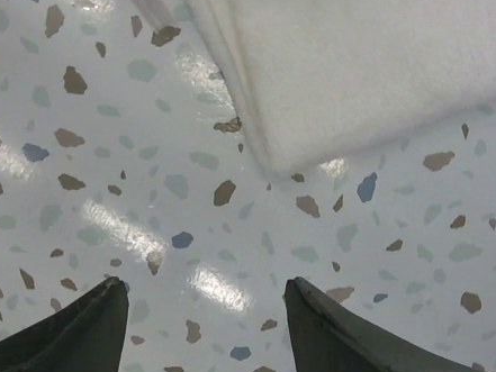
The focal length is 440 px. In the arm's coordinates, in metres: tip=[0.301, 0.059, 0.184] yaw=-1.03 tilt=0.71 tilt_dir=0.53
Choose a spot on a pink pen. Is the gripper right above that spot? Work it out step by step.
Pink pen: pixel (146, 0)
Where the gripper would land: (204, 217)
Gap right in the picture ≈ -0.038 m
Gap up in the picture ≈ 0.145 m
Picture right, in the arm's axes = (cos(yaw), sin(yaw)) = (cos(-1.03), sin(-1.03)) = (0.515, -0.857)
Picture up, in the arm's axes = (-sin(yaw), cos(yaw)) = (0.857, 0.515)
Move = gap right × picture right + gap up × picture up = -0.038 × (0.515, -0.857) + 0.145 × (0.857, 0.515) = (0.105, 0.107) m
New position = tip + move = (0.301, 0.059) + (0.105, 0.107) = (0.406, 0.166) m
Distance to move = √(0.105² + 0.107²) = 0.150 m
Lined up (within 0.02 m)? 0.150 ≥ 0.02, so no
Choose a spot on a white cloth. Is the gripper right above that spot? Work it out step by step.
White cloth: pixel (341, 52)
Where the gripper would land: (204, 217)
Gap right in the picture ≈ 0.084 m
Gap up in the picture ≈ 0.106 m
Picture right, in the arm's axes = (cos(yaw), sin(yaw)) = (cos(-1.03), sin(-1.03)) = (0.515, -0.857)
Picture up, in the arm's axes = (-sin(yaw), cos(yaw)) = (0.857, 0.515)
Move = gap right × picture right + gap up × picture up = 0.084 × (0.515, -0.857) + 0.106 × (0.857, 0.515) = (0.134, -0.017) m
New position = tip + move = (0.301, 0.059) + (0.134, -0.017) = (0.435, 0.042) m
Distance to move = √(0.134² + (-0.017)²) = 0.135 m
Lined up (within 0.02 m)? 0.135 ≥ 0.02, so no
